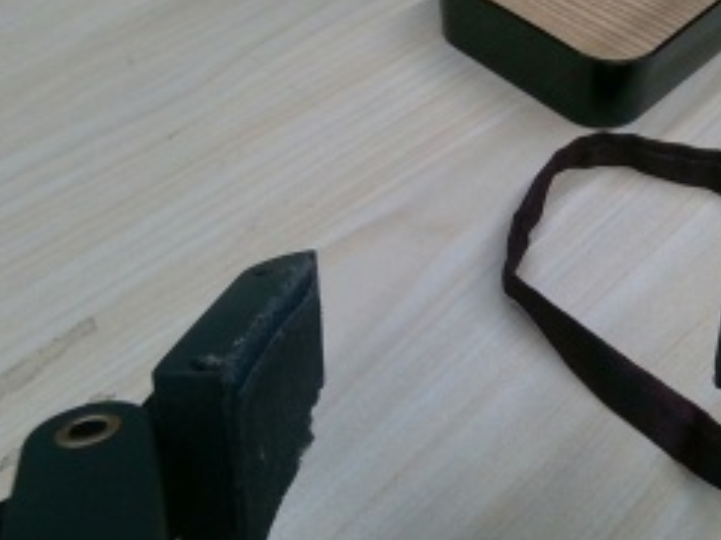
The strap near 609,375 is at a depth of 0.165 m.
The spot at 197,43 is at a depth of 0.281 m.
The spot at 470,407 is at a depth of 0.173 m.
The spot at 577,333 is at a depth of 0.171 m.
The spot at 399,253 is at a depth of 0.204 m.
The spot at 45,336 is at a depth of 0.209 m.
